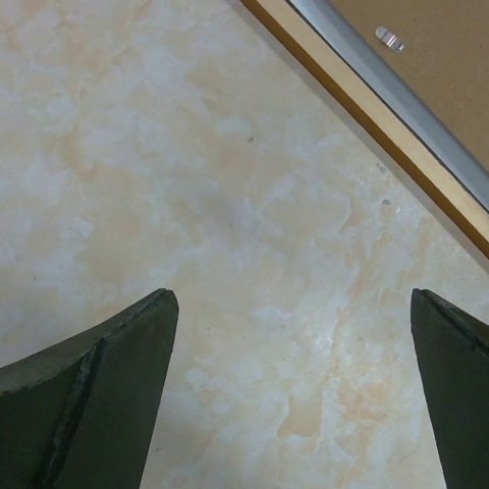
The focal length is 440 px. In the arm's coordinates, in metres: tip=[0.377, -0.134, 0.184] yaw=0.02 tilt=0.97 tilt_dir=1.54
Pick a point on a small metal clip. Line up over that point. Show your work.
Small metal clip: at (388, 38)
Going straight down, the gripper lands at: (274, 294)
Gap right in the picture ~ 0.083 m
Gap up in the picture ~ 0.187 m
Picture right, in the arm's axes = (cos(yaw), sin(yaw)) = (cos(0.02), sin(0.02)) = (1.000, 0.020)
Picture up, in the arm's axes = (-sin(yaw), cos(yaw)) = (-0.020, 1.000)
Move = gap right * picture right + gap up * picture up = 0.083 * (1.000, 0.020) + 0.187 * (-0.020, 1.000) = (0.079, 0.189) m
Goal = tip + move = (0.377, -0.134) + (0.079, 0.189) = (0.456, 0.055) m
Distance to move = sqrt(0.079**2 + 0.189**2) = 0.205 m
Lined up before moving (within 0.02 m)? 0.205 >= 0.02, so no
